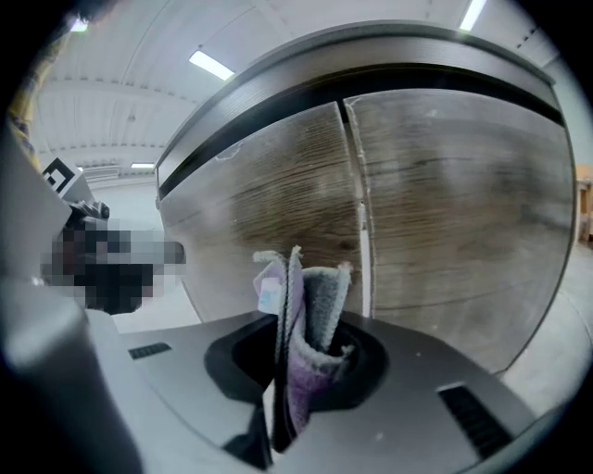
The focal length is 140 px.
**What depth does the camera see point (190, 131) at? Reply in plain English.**
Its depth is about 5.9 inches.

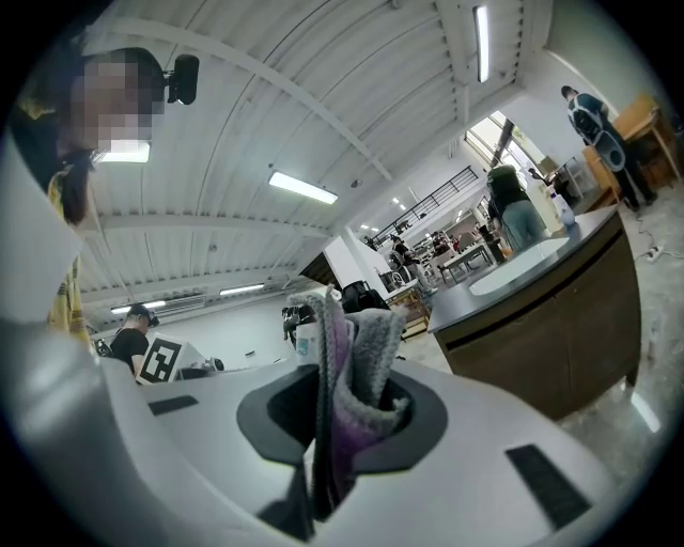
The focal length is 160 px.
**What depth does the camera see point (257, 328) at? Reply in plain English.**
Its depth is about 172.9 inches.

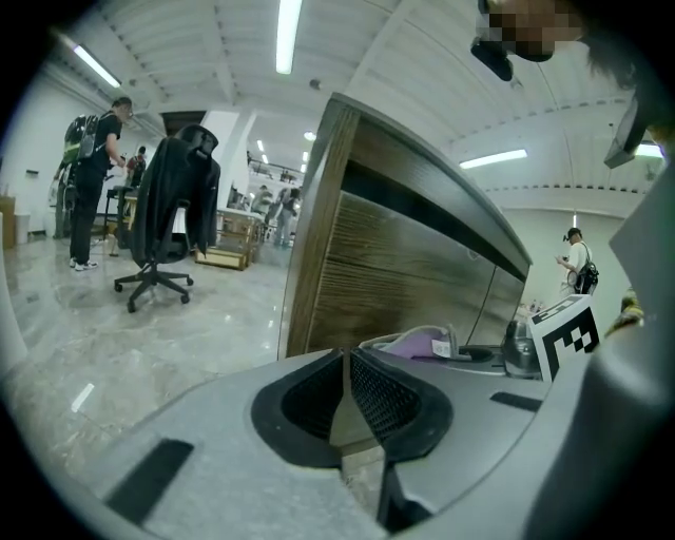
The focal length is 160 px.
**What depth does the camera see the cloth at (416, 343) at? Reply in plain English.**
Its depth is about 5.9 inches.

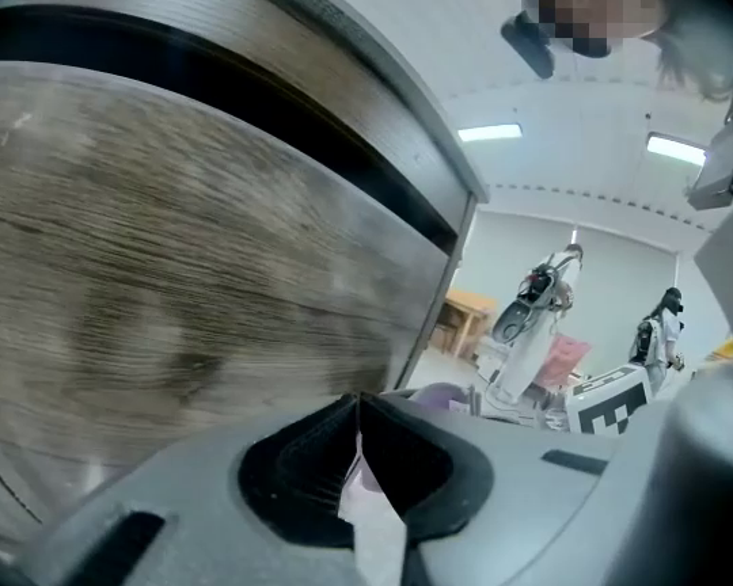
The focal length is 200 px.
**What depth does the camera see point (280, 375) at? Reply in plain English.**
Its depth is about 4.3 inches.

